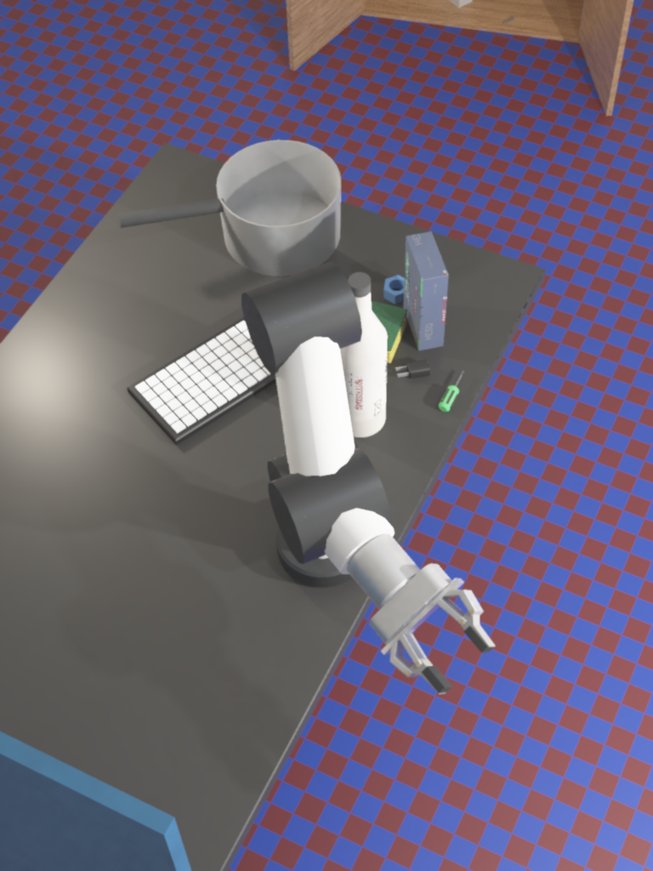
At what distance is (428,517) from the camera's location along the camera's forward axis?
2625mm

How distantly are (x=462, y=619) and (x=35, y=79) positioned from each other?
8.038ft

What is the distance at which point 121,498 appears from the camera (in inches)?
76.67

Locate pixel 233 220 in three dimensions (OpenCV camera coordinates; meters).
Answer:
(-0.147, -0.340, 2.131)

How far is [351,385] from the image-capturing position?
1.903 meters

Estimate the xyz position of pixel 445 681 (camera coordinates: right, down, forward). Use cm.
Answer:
(12.6, 26.2, 143.3)

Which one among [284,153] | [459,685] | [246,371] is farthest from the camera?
[459,685]

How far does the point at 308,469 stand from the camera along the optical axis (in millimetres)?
1487

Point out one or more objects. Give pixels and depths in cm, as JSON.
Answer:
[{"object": "pot", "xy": [269, 198], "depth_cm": 229.5}, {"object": "screwdriver", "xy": [450, 396], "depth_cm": 201.8}]

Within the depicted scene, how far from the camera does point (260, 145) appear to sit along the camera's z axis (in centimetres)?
221.6

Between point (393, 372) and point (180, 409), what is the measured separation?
331mm

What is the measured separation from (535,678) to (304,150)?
101.5cm

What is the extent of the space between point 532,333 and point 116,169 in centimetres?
108.5

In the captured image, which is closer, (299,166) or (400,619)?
(400,619)

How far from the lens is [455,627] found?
2483 millimetres

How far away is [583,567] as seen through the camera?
2.551 metres

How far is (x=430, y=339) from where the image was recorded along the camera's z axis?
2080 mm

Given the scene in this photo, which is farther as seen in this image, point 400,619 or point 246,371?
point 246,371
